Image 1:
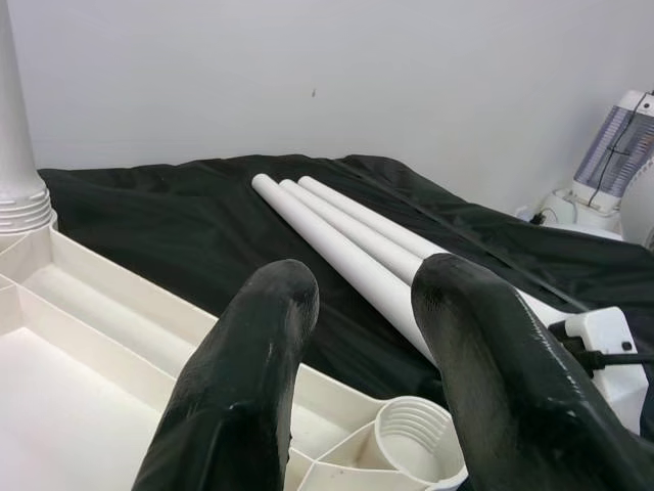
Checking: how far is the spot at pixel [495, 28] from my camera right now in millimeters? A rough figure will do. 806 mm
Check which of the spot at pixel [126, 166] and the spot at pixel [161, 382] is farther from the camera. the spot at pixel [126, 166]
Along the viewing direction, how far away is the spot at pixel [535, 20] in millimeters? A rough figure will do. 840 mm
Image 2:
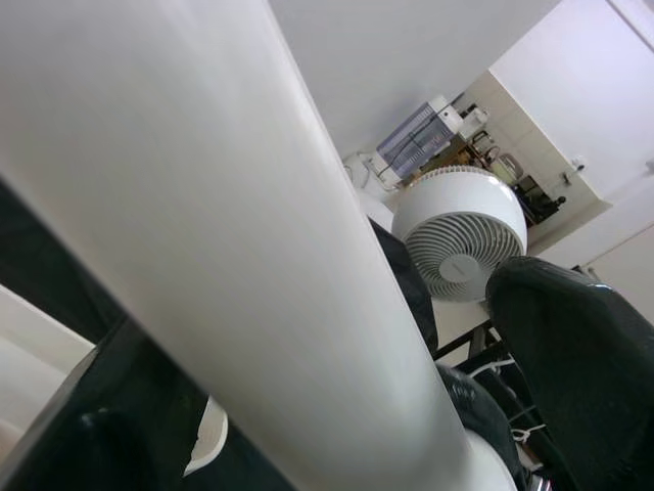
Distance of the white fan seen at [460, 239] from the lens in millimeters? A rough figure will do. 850 mm
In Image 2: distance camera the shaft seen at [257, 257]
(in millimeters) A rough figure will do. 56 mm
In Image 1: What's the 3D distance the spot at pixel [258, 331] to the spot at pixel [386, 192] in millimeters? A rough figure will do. 652 mm
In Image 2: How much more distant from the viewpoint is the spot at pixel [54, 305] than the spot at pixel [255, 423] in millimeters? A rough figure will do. 211 mm
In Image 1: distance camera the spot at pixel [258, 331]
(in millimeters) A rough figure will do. 67 mm
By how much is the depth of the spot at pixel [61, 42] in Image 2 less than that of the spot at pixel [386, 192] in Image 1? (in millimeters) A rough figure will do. 655 mm
